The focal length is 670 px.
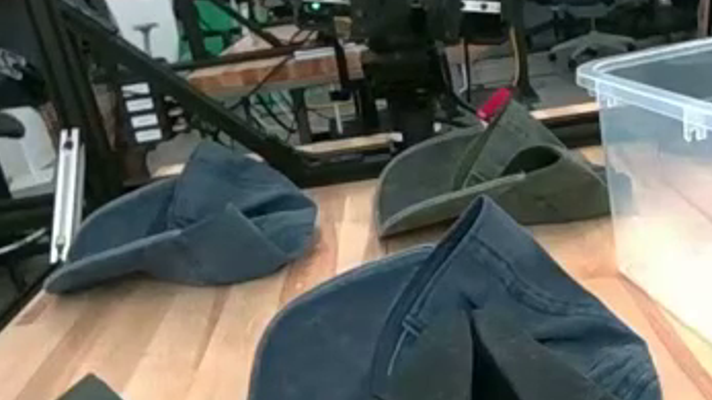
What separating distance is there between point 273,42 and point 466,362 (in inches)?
74.75

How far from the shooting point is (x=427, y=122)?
75.0 centimetres

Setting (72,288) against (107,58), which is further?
(107,58)

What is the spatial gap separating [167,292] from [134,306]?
0.094 feet

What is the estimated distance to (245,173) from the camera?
2.179 feet

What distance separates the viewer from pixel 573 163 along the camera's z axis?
51.1 centimetres

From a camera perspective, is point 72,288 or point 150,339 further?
point 72,288

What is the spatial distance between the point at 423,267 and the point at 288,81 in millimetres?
1434

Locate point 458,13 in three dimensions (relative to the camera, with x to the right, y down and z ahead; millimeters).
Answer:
(89, -159, 570)

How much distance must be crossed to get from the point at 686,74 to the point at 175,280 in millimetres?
440

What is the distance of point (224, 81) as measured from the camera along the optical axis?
1755 mm

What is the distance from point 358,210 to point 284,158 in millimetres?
141

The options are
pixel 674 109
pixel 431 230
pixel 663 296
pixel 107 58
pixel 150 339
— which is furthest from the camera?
pixel 107 58

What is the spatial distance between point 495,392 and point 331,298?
29.5 centimetres

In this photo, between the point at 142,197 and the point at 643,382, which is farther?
the point at 142,197

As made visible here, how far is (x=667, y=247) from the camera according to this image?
391mm

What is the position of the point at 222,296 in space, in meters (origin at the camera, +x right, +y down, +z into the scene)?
(-0.107, 0.079, 0.553)

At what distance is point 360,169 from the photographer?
0.770 m

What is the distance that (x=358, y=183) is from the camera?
755 millimetres

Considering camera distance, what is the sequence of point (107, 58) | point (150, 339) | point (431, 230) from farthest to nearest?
1. point (107, 58)
2. point (431, 230)
3. point (150, 339)

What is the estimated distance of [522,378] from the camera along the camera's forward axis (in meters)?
0.077

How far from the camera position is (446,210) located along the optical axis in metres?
0.543

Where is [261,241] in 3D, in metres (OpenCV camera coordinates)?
(-0.076, 0.034, 0.558)
